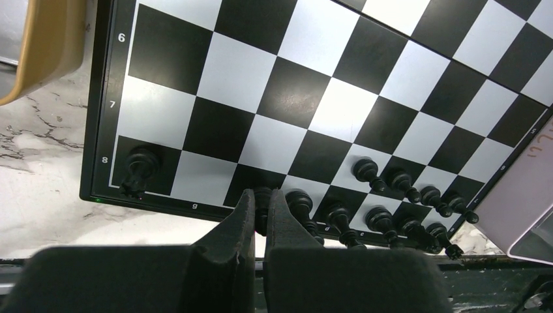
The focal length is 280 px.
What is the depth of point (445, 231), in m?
0.23
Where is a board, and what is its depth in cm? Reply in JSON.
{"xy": [267, 90], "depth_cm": 14.5}
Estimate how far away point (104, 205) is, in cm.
17.8
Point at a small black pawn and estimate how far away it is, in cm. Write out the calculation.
Position in the image: (365, 167)
Endpoints: (357, 161), (384, 189)
Apparent size = √((384 - 357)² + (189 - 161)²) = 39 px
Actual size ≈ 2.5 cm
Distance = focal length · actual size / apparent size = 280 · 2.5 / 39 = 17.9 cm
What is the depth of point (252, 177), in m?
0.17
